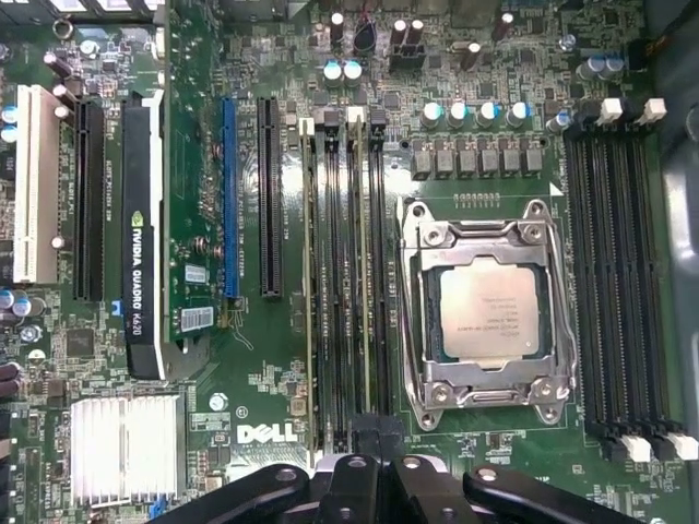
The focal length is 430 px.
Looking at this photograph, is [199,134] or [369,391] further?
[369,391]

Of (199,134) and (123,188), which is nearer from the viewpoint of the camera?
(123,188)

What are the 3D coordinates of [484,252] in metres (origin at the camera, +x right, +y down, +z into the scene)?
(0.061, -0.007, 0.193)

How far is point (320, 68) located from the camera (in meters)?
0.205

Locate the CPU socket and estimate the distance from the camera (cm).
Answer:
(488, 311), 19.1 cm

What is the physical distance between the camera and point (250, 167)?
0.200 meters

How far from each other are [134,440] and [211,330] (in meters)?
0.062

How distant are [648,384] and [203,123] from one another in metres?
0.223

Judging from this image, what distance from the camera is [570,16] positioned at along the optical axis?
211 mm

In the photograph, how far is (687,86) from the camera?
19.2cm

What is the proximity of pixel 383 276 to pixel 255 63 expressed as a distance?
118 mm

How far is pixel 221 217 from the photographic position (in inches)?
7.17

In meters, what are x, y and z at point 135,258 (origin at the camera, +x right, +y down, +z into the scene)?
(-0.062, -0.003, 0.127)

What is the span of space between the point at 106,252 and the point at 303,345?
0.099 metres

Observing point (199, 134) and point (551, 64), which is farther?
point (551, 64)

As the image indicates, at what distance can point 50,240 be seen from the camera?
189mm

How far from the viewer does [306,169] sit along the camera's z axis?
0.632ft

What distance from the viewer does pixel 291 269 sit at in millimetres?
196
